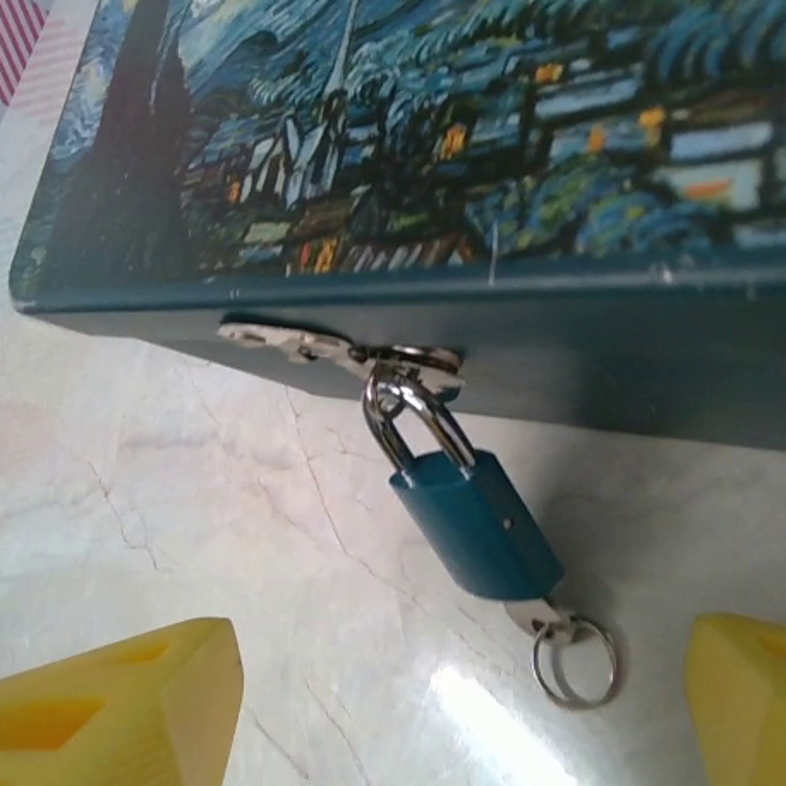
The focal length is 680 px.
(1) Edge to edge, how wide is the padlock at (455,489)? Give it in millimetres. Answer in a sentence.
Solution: The real-world width of the padlock at (455,489) is close to 16 mm.
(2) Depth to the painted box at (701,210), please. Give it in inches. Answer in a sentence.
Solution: In camera coordinates, the painted box at (701,210) has a depth of 1.7 in.
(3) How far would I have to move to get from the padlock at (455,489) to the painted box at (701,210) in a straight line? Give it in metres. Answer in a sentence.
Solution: distance from the padlock at (455,489) to the painted box at (701,210) is roughly 0.061 m
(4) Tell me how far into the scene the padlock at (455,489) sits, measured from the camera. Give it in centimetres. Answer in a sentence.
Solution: Measured from the camera, the padlock at (455,489) is 9.6 cm away.
